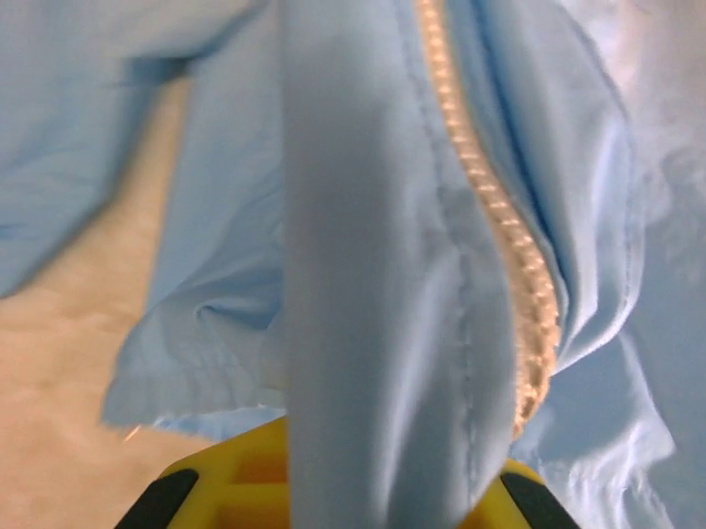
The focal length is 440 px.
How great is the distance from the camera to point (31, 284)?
0.914ft

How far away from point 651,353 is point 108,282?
0.34m

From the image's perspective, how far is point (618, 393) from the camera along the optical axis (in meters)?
0.25

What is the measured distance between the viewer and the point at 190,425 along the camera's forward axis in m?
0.28

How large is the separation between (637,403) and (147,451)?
0.30 meters

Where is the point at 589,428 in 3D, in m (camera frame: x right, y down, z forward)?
(0.144, 0.095, 0.254)

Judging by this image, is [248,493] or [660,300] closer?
[248,493]

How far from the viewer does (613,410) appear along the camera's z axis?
25.1cm

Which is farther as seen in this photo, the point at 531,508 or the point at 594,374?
the point at 594,374

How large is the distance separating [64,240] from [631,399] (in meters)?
0.36

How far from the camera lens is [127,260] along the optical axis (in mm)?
279

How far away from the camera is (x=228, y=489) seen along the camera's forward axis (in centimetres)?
6.1

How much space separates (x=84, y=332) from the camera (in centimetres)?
27.8

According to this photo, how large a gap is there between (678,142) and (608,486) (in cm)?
21.3

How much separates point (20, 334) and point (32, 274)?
1.56 inches

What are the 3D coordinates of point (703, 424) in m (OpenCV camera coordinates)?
(0.210, 0.092, 0.253)

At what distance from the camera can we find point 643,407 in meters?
0.25

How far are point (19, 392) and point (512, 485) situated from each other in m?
0.32

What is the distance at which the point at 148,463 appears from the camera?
0.902 ft

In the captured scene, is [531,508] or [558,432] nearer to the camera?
[531,508]

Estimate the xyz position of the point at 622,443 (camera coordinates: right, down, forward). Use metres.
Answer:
(0.163, 0.103, 0.253)
